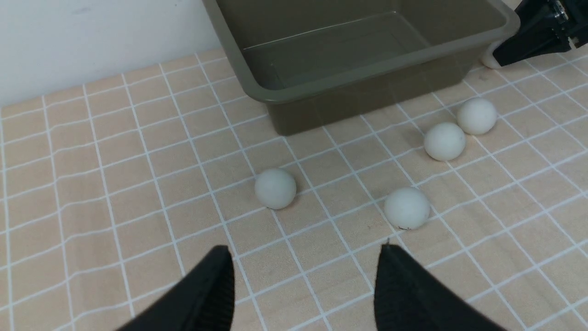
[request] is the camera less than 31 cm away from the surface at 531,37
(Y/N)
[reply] N
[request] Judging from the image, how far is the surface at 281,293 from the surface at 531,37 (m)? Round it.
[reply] 0.39 m
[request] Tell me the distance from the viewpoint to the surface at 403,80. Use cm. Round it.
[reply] 45 cm
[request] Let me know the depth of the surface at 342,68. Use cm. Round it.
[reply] 53 cm
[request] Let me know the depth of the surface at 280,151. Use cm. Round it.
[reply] 45 cm
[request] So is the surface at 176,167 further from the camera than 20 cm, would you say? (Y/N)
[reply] Y
